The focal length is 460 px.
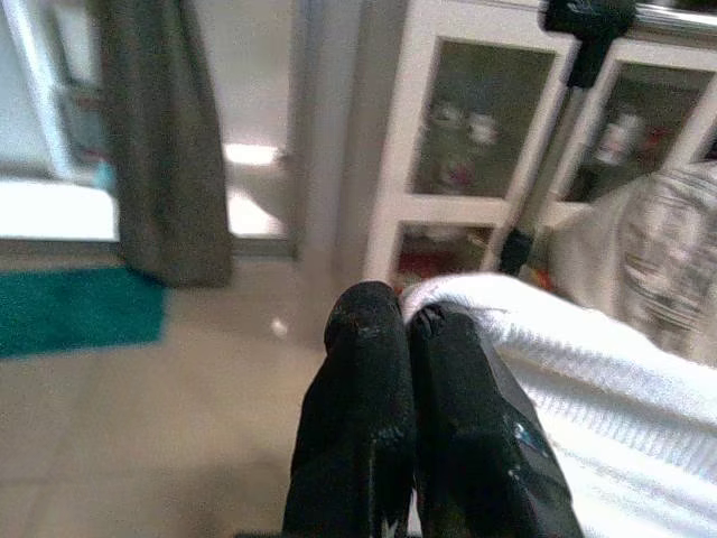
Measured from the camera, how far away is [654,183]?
500mm

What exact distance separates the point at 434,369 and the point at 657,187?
1.762 ft

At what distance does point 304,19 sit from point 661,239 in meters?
1.025

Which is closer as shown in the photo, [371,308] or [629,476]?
[371,308]

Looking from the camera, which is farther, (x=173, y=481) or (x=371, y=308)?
(x=173, y=481)

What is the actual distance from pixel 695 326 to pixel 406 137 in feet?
1.942

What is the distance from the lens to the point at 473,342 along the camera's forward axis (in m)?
0.073

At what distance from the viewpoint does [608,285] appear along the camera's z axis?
0.529m

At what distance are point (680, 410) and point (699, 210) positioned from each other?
468 mm

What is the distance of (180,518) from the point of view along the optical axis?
2.785ft

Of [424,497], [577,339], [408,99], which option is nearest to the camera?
[424,497]

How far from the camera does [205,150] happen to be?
1057 mm

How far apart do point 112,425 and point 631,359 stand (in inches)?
43.43

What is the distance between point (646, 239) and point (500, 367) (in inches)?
20.36

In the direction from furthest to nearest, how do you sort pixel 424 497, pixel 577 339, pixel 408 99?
1. pixel 408 99
2. pixel 577 339
3. pixel 424 497

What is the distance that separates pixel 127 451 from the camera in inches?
36.67

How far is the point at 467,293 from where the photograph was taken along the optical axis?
86 millimetres

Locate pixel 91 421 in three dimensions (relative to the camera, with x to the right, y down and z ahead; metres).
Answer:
(-0.586, 0.320, 0.972)

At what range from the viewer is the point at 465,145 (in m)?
0.975

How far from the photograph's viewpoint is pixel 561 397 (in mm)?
99

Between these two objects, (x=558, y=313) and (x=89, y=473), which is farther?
(x=89, y=473)

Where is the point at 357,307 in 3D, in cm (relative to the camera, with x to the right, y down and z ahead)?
(-0.1, 0.6, 8.0)

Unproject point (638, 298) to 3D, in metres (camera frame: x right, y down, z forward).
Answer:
(0.306, 0.029, 0.508)
